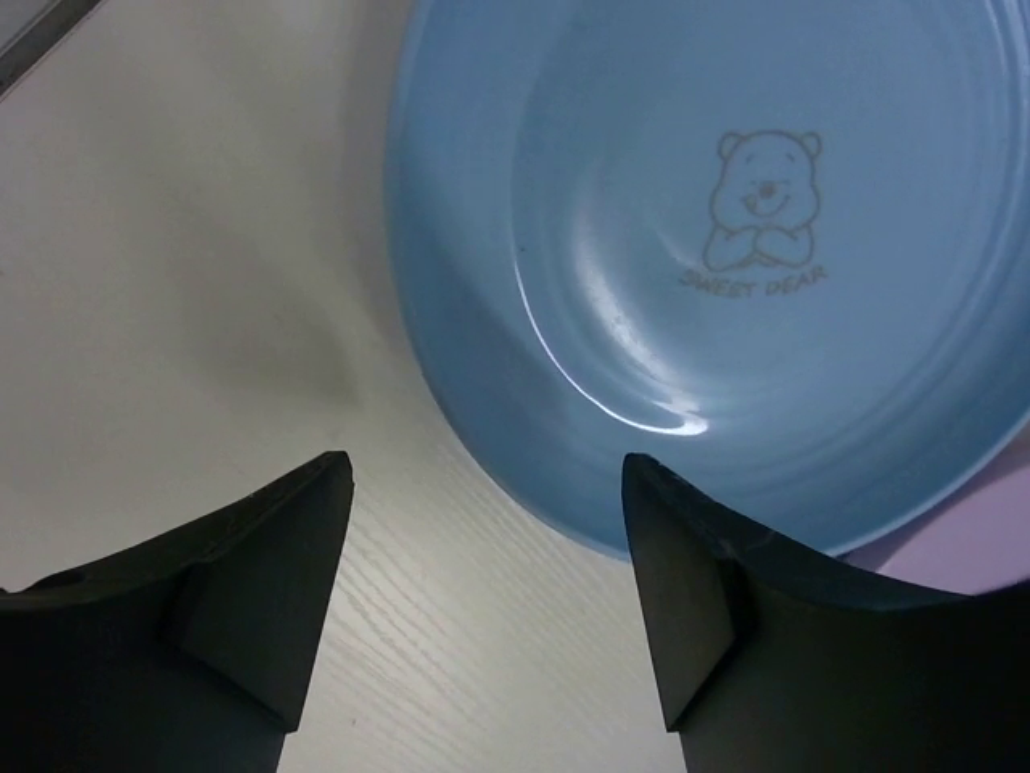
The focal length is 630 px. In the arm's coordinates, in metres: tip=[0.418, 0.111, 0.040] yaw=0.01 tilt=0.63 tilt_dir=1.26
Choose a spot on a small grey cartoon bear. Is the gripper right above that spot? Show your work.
Small grey cartoon bear: pixel (766, 194)
Where the gripper would land: (492, 459)
Gap right in the picture ≈ 0.079 m
Gap up in the picture ≈ 0.061 m
Picture right, in the arm's axes = (cos(yaw), sin(yaw)) = (cos(0.01), sin(0.01)) = (1.000, 0.010)
Picture up, in the arm's axes = (-sin(yaw), cos(yaw)) = (-0.010, 1.000)
Move = gap right · picture right + gap up · picture up = 0.079 · (1.000, 0.010) + 0.061 · (-0.010, 1.000) = (0.078, 0.062) m
Target = tip + move = (0.418, 0.111) + (0.078, 0.062) = (0.496, 0.173) m
Length of the move = √(0.078² + 0.062²) = 0.100 m
Lined up (within 0.02 m)? 0.100 ≥ 0.02, so no
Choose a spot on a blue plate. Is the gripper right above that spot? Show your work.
Blue plate: pixel (713, 237)
Where the gripper would land: (492, 459)
Gap right in the picture ≈ 0.064 m
Gap up in the picture ≈ 0.049 m
Picture right, in the arm's axes = (cos(yaw), sin(yaw)) = (cos(0.01), sin(0.01)) = (1.000, 0.010)
Picture up, in the arm's axes = (-sin(yaw), cos(yaw)) = (-0.010, 1.000)
Move = gap right · picture right + gap up · picture up = 0.064 · (1.000, 0.010) + 0.049 · (-0.010, 1.000) = (0.064, 0.050) m
Target = tip + move = (0.418, 0.111) + (0.064, 0.050) = (0.482, 0.161) m
Length of the move = √(0.064² + 0.050²) = 0.081 m
Lined up (within 0.02 m)? 0.081 ≥ 0.02, so no
